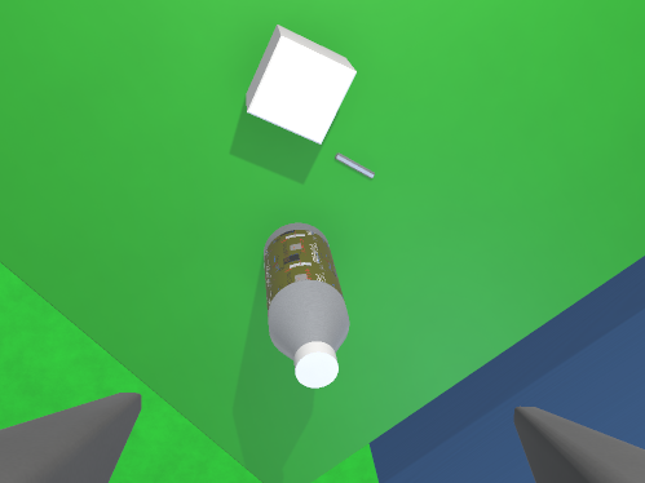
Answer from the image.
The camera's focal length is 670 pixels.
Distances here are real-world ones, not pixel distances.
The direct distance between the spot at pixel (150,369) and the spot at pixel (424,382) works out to 28.1 centimetres.
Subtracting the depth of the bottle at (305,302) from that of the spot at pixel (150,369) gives 17.0 centimetres.
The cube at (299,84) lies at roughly 49.4 centimetres from the camera.
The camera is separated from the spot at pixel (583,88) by 58.5 centimetres.
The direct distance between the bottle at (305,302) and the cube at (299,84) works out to 16.2 centimetres.
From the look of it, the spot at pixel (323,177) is 59.4 centimetres from the camera.
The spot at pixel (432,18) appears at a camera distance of 54.4 centimetres.
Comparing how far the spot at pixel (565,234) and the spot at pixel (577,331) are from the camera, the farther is the spot at pixel (577,331).
